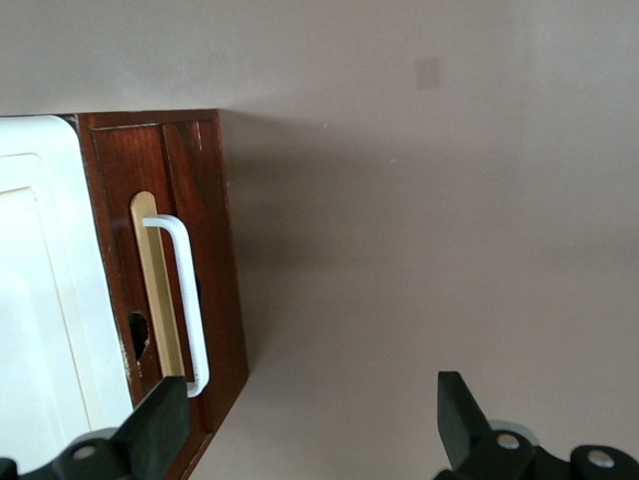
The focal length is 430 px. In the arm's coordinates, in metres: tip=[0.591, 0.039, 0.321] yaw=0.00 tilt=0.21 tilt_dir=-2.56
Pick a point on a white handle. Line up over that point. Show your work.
White handle: at (170, 223)
Where the gripper would land: (380, 189)
Offset right in the picture ~ -0.155 m
Offset up in the picture ~ 0.002 m
Picture right, in the arm's axes = (cos(yaw), sin(yaw)) = (cos(0.00), sin(0.00)) = (1.000, 0.000)
Picture up, in the arm's axes = (-sin(yaw), cos(yaw)) = (0.000, 1.000)
Move = offset right * picture right + offset up * picture up = -0.155 * (1.000, 0.000) + 0.002 * (0.000, 1.000) = (-0.155, 0.002) m
New position = tip + move = (0.591, 0.039) + (-0.155, 0.002) = (0.436, 0.041) m
Length of the move = sqrt((-0.155)**2 + 0.002**2) = 0.155 m
Lined up to begin with (within 0.02 m)? 0.155 >= 0.02, so no
